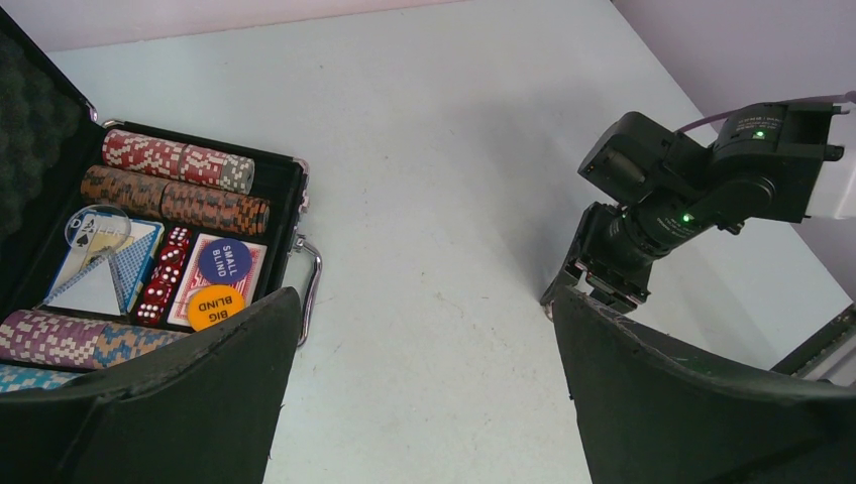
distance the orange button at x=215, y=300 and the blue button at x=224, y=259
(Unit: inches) Straight line: 1.6 inches.
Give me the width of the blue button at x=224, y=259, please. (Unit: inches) Around 1.8 inches, I'd say.
